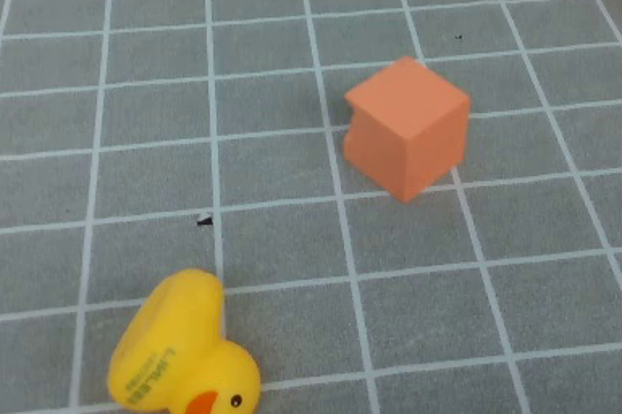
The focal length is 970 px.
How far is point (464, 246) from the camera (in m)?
0.378
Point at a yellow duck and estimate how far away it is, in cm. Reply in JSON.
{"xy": [172, 363], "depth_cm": 29.6}
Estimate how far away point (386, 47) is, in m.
0.472
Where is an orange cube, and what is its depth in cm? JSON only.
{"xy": [409, 128], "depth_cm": 37.5}
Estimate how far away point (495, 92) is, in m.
0.446
